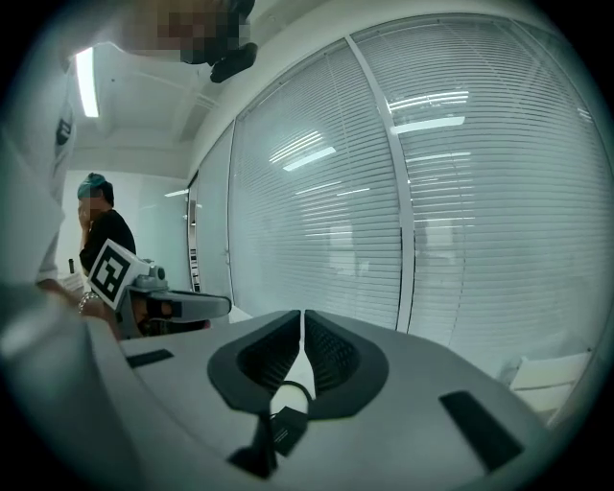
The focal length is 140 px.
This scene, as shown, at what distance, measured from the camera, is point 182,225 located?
7.191 ft

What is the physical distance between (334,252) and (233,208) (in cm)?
80.5

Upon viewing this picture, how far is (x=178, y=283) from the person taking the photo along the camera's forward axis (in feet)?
6.86

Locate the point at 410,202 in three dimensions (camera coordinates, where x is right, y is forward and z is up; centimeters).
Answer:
(28.4, 34.6, 11.1)

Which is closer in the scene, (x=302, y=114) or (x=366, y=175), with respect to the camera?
(x=366, y=175)

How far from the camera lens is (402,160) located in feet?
1.17

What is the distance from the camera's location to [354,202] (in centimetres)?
47.2

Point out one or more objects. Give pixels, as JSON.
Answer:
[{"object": "person", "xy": [97, 230]}, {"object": "telephone", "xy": [284, 430]}]

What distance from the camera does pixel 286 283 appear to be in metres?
0.67

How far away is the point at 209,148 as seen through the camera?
1.38 m

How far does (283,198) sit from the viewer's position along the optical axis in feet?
2.17

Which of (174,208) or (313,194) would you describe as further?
(174,208)

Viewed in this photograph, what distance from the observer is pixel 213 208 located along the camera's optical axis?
3.916ft

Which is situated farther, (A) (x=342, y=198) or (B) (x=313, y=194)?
(B) (x=313, y=194)

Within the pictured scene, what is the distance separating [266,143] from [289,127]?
18.3cm

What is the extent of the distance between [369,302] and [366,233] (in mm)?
236

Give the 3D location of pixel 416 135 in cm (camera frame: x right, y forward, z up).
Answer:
(34.2, 32.7, 33.6)

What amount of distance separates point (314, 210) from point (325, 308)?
397 millimetres
